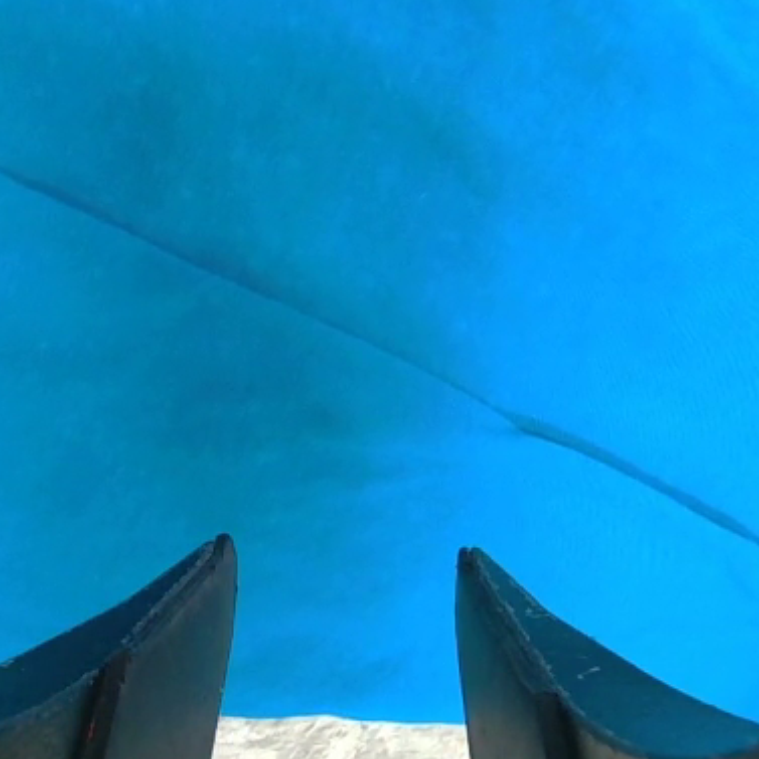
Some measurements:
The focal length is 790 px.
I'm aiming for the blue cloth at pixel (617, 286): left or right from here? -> From what I can see, right.
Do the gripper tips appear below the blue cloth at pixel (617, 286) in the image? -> Yes.
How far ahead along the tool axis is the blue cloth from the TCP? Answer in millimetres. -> Still 96 millimeters.
